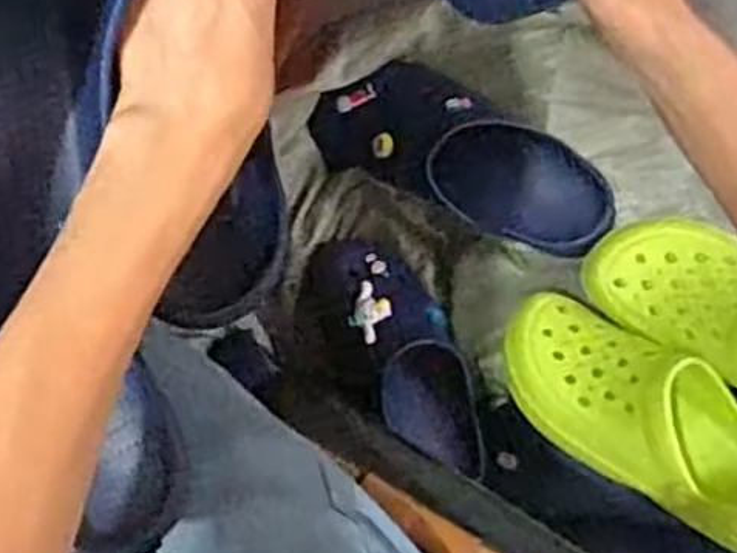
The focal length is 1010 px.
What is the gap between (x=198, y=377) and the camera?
2.027ft

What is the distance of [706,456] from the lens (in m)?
0.94

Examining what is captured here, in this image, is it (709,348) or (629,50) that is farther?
(709,348)

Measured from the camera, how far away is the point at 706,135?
1.571ft

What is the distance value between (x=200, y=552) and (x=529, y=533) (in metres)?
0.27

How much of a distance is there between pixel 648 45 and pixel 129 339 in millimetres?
278

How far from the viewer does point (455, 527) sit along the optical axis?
27.42 inches

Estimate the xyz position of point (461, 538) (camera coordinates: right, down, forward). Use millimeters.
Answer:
(58, 170, 696)

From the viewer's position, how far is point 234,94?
368 millimetres

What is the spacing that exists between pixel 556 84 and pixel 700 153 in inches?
21.53

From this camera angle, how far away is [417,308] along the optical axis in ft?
3.27

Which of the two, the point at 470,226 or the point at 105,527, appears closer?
the point at 105,527

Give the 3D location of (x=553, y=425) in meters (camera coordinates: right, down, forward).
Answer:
(0.160, 0.130, 0.945)

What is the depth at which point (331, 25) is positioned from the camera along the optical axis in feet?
3.23

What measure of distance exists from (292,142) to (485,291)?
0.25m

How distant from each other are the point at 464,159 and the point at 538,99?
118 mm

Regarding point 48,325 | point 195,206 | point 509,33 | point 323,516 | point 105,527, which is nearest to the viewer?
point 48,325

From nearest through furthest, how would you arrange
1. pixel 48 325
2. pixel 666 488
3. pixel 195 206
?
1. pixel 48 325
2. pixel 195 206
3. pixel 666 488

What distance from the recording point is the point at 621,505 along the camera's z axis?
99.5cm

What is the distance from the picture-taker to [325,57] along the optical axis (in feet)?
3.27

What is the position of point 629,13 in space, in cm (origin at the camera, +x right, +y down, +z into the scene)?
(11.7, -12.0, 47.3)

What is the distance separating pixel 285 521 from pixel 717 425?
49.1 cm

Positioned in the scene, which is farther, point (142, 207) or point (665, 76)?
point (665, 76)
